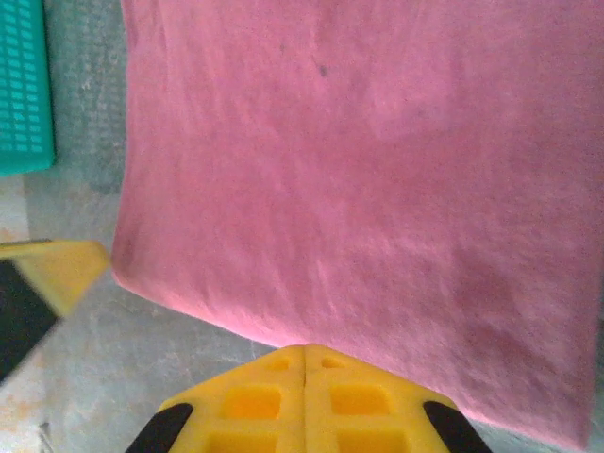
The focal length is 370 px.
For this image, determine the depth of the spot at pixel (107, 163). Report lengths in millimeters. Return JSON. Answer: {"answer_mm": 319}
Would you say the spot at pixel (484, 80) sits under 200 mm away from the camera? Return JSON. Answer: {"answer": true}
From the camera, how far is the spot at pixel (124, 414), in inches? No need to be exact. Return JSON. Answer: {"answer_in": 14}
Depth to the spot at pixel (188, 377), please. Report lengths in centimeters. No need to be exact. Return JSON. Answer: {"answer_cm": 26}
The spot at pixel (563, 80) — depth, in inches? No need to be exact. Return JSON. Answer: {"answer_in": 4}
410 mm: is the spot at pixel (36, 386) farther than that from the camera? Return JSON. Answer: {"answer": true}
